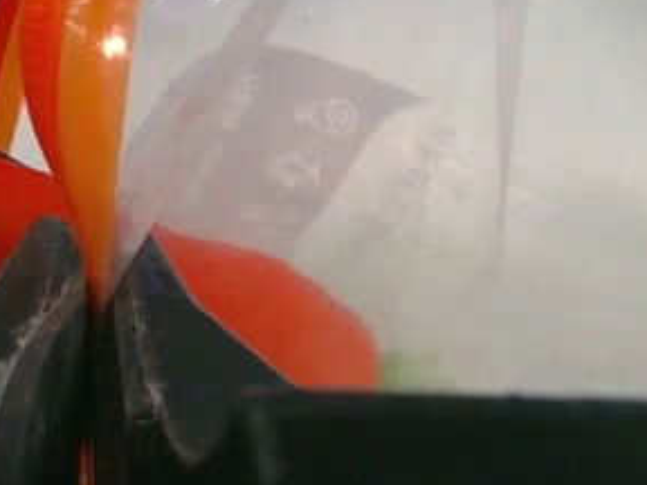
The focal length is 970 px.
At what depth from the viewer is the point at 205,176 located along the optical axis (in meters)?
0.343

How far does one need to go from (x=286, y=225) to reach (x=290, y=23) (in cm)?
7.6

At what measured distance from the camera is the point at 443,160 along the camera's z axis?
35.6 centimetres

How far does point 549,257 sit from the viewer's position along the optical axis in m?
0.346

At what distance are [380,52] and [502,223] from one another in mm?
74

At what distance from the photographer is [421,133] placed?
14.09 inches

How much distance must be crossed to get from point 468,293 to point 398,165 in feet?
0.162

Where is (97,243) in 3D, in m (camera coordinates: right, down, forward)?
(-0.026, 0.000, 0.111)

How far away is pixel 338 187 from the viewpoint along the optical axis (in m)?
0.356

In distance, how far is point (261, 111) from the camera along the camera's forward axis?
1.163 ft

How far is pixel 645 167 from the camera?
1.125 ft

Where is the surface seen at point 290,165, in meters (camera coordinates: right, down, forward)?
(-0.013, -0.028, 0.355)

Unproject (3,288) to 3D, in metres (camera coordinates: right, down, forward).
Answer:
(-0.037, 0.006, 0.110)

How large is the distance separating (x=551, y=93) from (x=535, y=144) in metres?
0.019

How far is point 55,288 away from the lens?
111 mm

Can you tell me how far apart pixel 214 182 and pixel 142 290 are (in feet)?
0.766

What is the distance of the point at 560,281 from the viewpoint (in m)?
0.344
